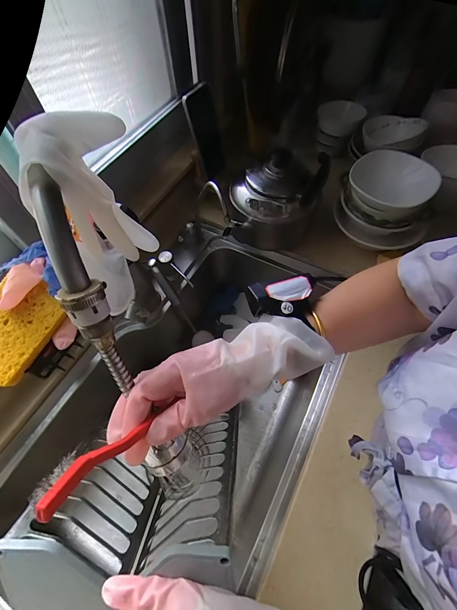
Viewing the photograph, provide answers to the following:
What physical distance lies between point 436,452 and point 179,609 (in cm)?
27.0

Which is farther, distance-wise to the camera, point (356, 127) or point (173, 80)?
point (356, 127)

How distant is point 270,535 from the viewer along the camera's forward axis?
0.407m

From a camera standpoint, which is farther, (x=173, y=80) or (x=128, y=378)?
(x=173, y=80)

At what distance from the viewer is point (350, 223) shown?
0.592 meters

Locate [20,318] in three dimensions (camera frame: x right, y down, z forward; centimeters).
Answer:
(-21.4, 1.4, 29.5)

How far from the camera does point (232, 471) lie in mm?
383

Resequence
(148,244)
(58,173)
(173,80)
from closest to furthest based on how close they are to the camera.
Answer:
(58,173) < (148,244) < (173,80)

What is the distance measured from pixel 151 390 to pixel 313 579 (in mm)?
347

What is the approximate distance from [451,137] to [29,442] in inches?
43.30

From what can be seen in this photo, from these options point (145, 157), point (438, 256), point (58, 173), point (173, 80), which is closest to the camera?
point (58, 173)

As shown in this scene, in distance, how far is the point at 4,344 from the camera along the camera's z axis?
0.287 m

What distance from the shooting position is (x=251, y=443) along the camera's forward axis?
653 mm

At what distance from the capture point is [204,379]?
0.248 metres

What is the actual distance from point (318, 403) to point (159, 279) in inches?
13.83

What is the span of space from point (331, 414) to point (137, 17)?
732 mm

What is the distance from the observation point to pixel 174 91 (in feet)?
1.992

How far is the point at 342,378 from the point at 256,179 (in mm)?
396

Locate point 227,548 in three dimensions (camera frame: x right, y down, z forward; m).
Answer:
(-0.001, 0.244, 0.287)

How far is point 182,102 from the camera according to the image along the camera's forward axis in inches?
21.19

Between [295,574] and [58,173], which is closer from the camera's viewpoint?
[58,173]

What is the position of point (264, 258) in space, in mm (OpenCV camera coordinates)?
(84, -108, 667)

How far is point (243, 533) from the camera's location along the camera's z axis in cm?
55.4
